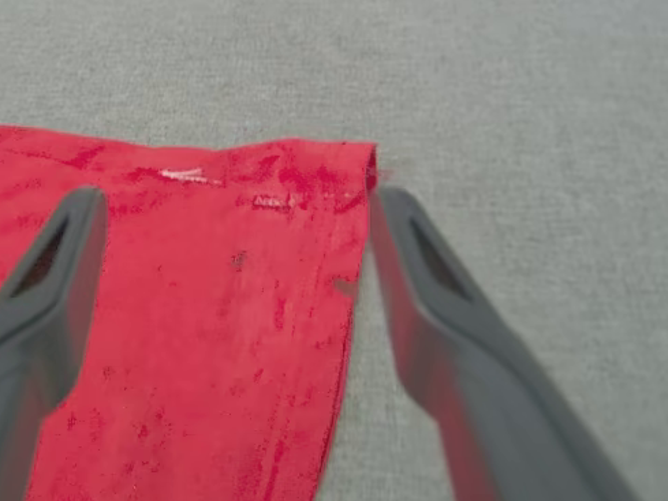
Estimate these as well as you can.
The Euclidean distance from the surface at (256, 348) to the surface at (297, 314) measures 2 centimetres.
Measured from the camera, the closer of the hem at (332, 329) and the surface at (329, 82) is the hem at (332, 329).
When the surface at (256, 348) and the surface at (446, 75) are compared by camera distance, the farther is the surface at (446, 75).
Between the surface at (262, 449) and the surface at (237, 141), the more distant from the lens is the surface at (237, 141).
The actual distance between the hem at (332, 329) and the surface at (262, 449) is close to 4 centimetres.
